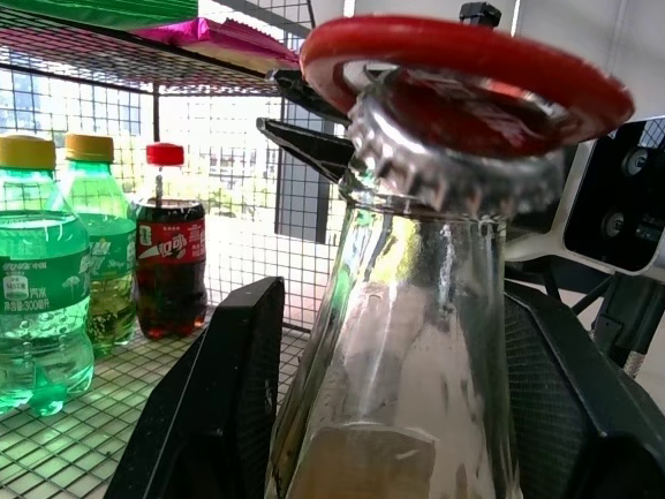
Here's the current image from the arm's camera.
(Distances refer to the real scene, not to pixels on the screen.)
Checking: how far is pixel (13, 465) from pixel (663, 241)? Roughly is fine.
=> 291 millimetres
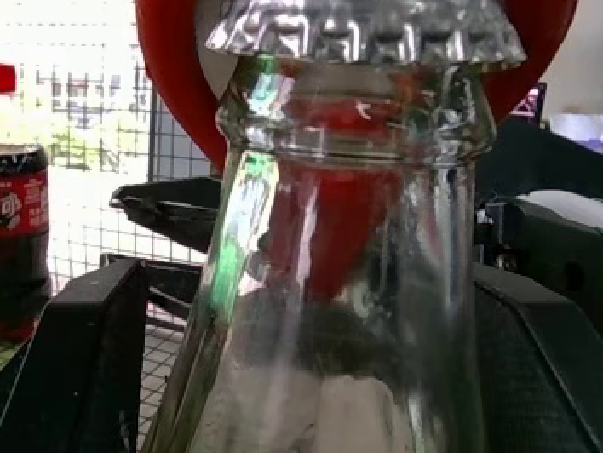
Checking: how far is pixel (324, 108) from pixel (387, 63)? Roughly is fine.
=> 8 millimetres
